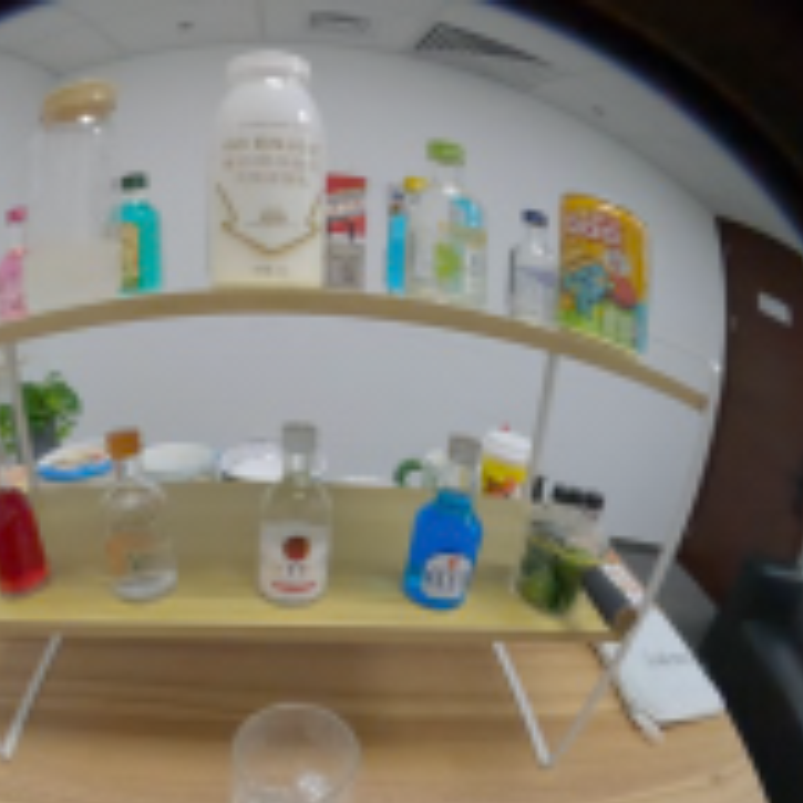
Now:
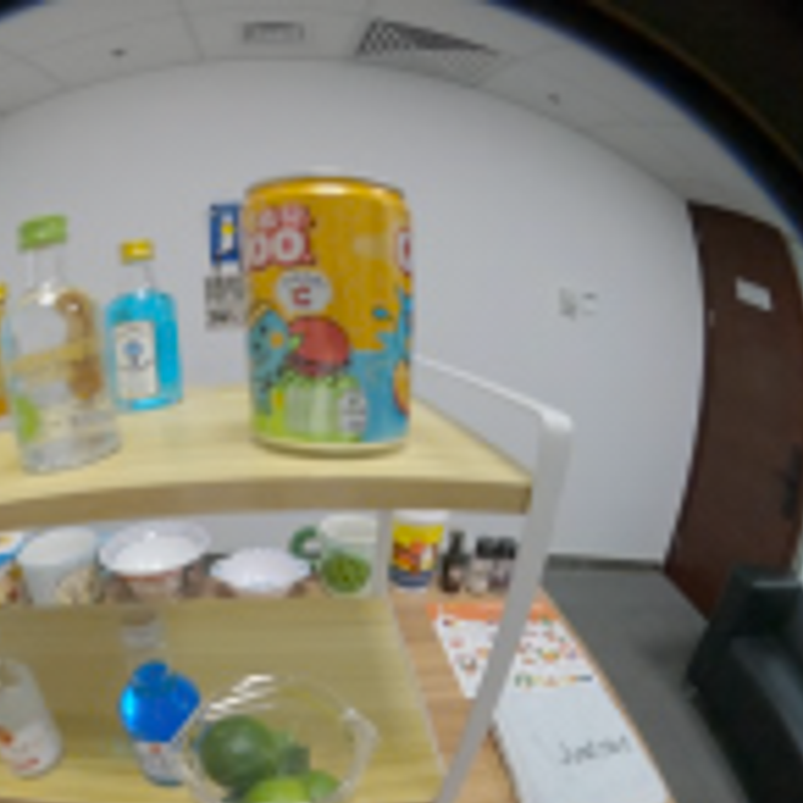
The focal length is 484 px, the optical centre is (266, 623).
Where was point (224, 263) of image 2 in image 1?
hidden
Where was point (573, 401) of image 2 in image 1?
[602, 386]
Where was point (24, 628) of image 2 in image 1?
[212, 497]
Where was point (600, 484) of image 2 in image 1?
[623, 467]
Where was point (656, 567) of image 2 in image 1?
[669, 553]
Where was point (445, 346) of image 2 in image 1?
hidden
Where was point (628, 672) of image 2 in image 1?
hidden
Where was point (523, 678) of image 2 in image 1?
hidden
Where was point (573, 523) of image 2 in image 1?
hidden
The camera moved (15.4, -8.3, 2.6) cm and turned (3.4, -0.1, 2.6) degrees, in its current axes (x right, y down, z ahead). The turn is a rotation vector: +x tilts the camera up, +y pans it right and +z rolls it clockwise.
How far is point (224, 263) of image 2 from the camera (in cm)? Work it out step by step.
Match in image 1: hidden, so can't triangulate
Depth ~ 145.1 cm
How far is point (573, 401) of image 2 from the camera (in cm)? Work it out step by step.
Match in image 1: (602, 386)
Lens distortion: too large to triangulate
Depth ~ 170.6 cm
